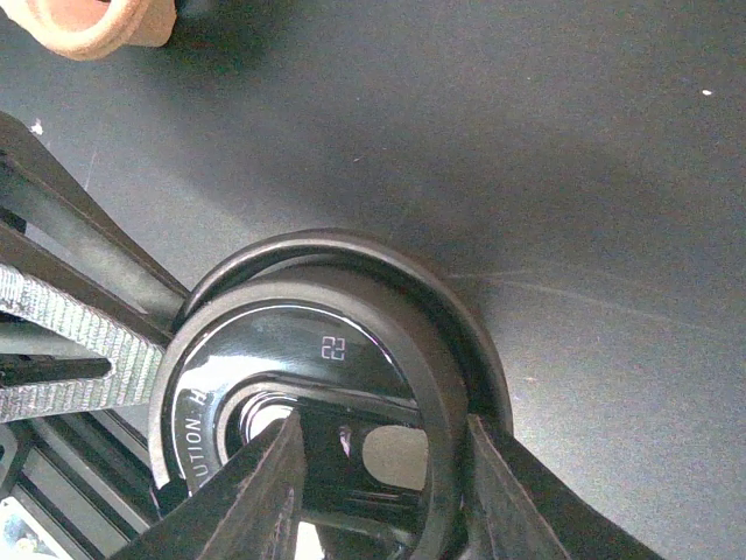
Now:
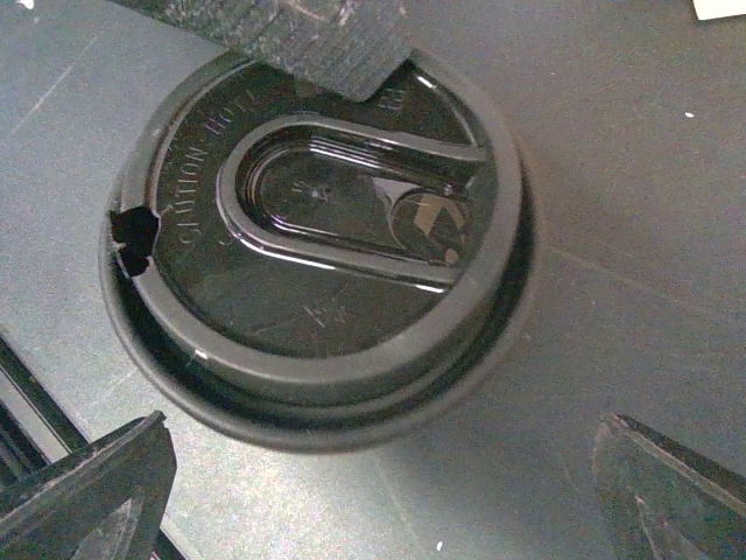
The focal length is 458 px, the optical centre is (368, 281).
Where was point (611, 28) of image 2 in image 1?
out of view
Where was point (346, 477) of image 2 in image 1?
hidden
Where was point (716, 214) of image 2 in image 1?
[742, 218]
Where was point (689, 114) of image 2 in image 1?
[704, 93]
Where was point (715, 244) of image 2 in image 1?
[740, 256]
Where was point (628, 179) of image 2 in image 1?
[628, 194]
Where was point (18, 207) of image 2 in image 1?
hidden
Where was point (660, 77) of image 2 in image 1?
[663, 50]
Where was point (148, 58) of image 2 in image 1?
[140, 161]
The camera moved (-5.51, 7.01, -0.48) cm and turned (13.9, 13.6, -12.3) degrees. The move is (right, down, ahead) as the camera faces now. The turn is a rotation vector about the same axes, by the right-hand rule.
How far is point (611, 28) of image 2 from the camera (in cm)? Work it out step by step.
In image 1: out of view, so can't triangulate
Depth by eye: about 20.4 cm
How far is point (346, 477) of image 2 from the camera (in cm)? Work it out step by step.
In image 1: hidden, so can't triangulate
Depth by eye: about 17.2 cm
